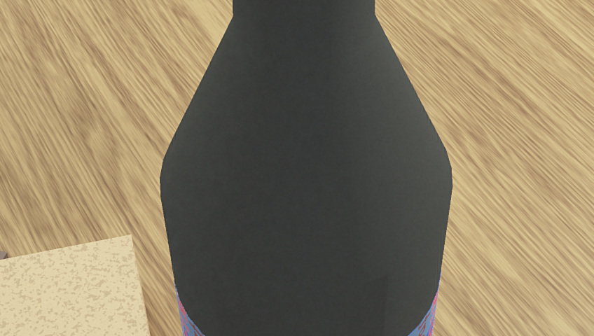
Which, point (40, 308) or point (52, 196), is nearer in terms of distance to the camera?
point (40, 308)

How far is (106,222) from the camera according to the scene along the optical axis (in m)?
0.510

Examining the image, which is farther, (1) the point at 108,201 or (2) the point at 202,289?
(1) the point at 108,201

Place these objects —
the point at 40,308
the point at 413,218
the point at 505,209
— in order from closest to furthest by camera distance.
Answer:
the point at 413,218 → the point at 40,308 → the point at 505,209

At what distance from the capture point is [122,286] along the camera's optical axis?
0.441m

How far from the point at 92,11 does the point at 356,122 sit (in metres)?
0.409

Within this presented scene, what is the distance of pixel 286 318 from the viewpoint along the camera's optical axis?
26.1 cm

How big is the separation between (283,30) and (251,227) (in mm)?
50

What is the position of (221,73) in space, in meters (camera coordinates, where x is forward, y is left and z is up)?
(0.243, 0.017, 0.021)

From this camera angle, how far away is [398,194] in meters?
0.251

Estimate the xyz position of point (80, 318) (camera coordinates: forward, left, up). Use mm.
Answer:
(431, 87, -61)

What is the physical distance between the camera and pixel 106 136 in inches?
21.58

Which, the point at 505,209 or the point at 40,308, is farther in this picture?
the point at 505,209

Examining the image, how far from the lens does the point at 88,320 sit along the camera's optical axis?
43.0 centimetres

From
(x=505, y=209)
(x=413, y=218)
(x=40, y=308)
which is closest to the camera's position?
(x=413, y=218)

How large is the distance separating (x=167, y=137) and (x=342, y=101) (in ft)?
1.056

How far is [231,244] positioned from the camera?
0.252m

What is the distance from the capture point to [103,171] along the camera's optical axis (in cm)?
53.2

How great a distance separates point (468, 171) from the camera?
0.528m

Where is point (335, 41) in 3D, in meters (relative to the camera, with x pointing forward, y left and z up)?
(0.226, -0.008, 0.027)

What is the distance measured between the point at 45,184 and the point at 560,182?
253 millimetres

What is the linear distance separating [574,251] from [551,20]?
16.6 cm

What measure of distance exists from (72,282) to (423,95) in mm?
219
